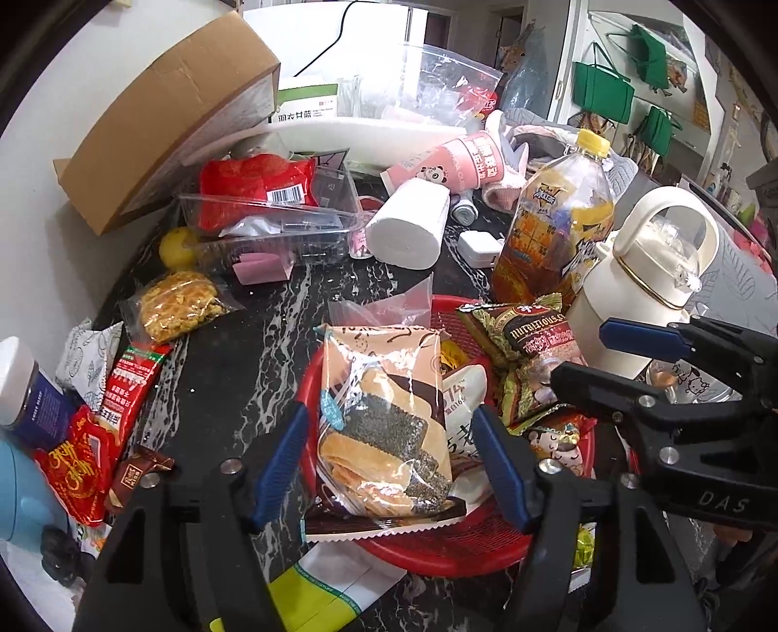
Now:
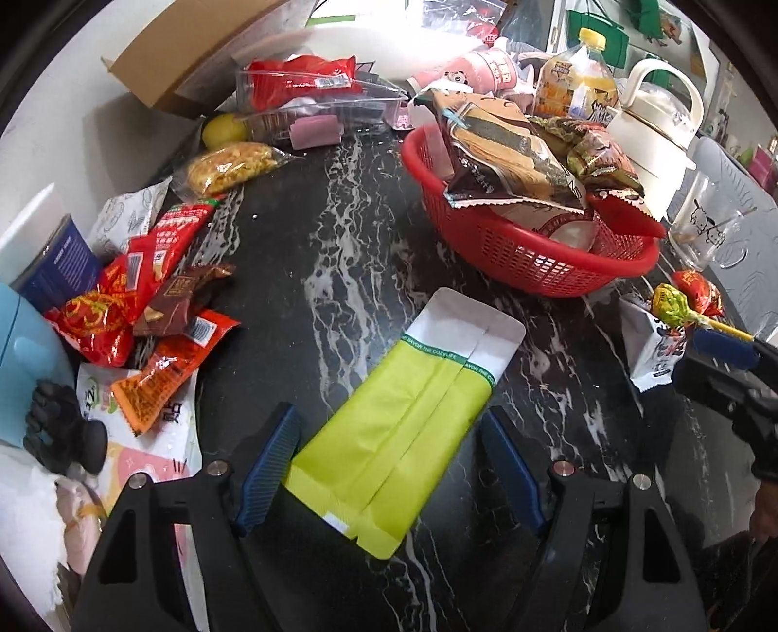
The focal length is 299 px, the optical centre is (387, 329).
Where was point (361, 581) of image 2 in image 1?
out of view
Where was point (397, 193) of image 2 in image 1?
hidden
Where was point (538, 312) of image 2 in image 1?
hidden
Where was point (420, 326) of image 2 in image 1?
[310, 561]
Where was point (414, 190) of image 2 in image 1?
hidden
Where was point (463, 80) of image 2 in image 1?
[441, 178]
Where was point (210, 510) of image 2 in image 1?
on the gripper
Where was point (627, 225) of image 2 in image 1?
hidden
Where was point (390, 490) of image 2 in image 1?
out of view
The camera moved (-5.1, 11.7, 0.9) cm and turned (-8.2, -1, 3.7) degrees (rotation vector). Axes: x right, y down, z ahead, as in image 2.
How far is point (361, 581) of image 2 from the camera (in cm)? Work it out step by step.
Same point in image 1: out of view, so can't triangulate
Estimated depth ≈ 8.3 cm
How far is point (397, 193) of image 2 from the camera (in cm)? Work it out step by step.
Same point in image 1: hidden, so can't triangulate
Estimated depth ≈ 22.0 cm
